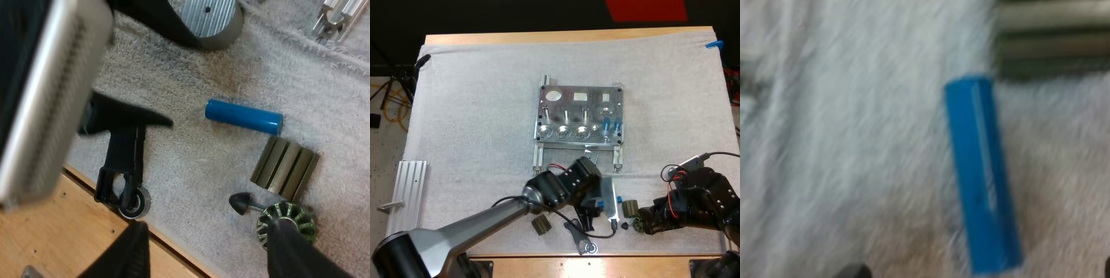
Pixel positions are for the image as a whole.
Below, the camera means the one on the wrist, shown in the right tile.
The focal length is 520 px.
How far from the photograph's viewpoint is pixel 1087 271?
17.8cm

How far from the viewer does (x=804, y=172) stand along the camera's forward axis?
20.0 centimetres

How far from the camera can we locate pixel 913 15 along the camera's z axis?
0.202 m

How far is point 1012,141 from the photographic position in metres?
0.189

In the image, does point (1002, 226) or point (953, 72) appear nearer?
point (1002, 226)

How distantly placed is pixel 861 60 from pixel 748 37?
0.046 meters

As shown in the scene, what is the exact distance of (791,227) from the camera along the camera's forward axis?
0.648 ft

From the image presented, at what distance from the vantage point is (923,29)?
20.1cm

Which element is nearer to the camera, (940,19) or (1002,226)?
(1002,226)

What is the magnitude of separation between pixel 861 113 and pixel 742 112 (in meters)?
0.043

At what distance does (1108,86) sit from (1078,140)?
22mm

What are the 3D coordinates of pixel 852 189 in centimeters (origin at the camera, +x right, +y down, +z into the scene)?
(-2.6, 1.9, 19.6)

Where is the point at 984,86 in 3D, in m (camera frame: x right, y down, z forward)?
(0.020, -0.018, 0.178)

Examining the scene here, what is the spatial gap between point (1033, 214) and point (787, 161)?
0.093 metres

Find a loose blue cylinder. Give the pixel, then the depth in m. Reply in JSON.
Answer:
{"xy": [981, 174], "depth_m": 0.173}

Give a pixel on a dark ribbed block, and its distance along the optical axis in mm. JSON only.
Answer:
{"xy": [1063, 15], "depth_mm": 157}

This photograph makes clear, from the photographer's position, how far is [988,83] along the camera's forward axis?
180 millimetres

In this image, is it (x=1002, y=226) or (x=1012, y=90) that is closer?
(x=1002, y=226)

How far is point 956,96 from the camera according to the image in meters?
0.180
